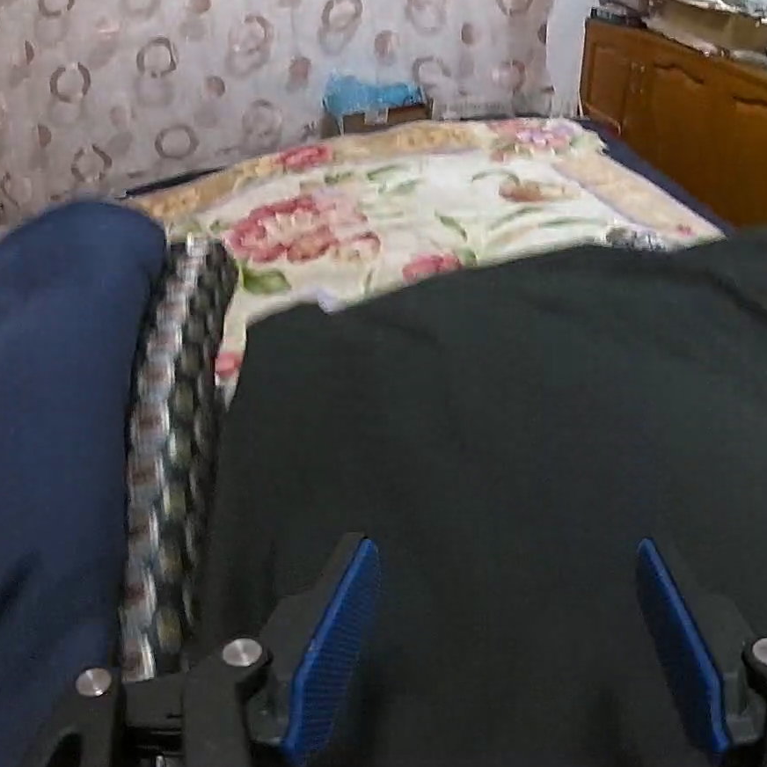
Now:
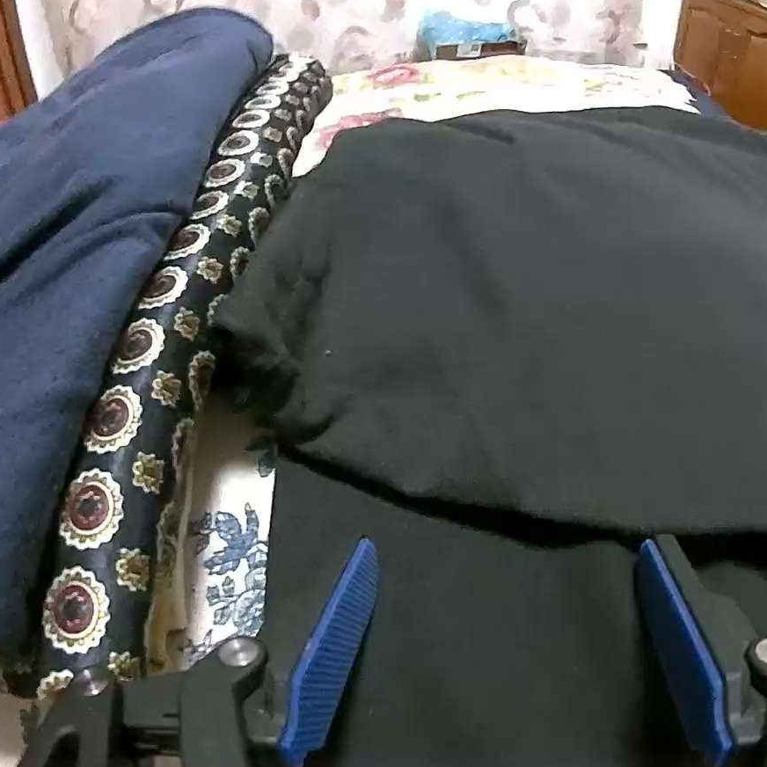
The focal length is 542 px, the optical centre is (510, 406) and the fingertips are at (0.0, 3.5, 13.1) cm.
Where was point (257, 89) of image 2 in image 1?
[158, 311]
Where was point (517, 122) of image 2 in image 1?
[445, 308]
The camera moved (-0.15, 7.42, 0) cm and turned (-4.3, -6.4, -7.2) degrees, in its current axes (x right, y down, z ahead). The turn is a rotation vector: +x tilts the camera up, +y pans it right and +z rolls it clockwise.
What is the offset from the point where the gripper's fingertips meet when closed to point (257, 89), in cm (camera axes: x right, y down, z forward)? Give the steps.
In image 1: (158, 311)
Lens distortion: too large to triangulate
Depth by eye ≈ 19.0 cm
Right of the camera ≈ -11.2 cm
Down from the camera ≈ -14.0 cm
From the fingertips = (right, down, depth) − fingertips = (-11.2, -14.0, 19.0) − (0.0, 3.5, 13.1) = (-11.2, -17.5, 5.9) cm
Would the fingertips close on that exact spot? no
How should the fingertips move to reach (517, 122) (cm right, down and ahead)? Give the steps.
In image 1: (445, 308)
Lens distortion: too large to triangulate
Depth by eye ≈ 24.9 cm
Right of the camera ≈ 0.4 cm
Down from the camera ≈ -14.5 cm
From the fingertips = (right, down, depth) − fingertips = (0.4, -14.5, 24.9) − (0.0, 3.5, 13.1) = (0.4, -18.0, 11.8) cm
Would the fingertips close on that exact spot? no
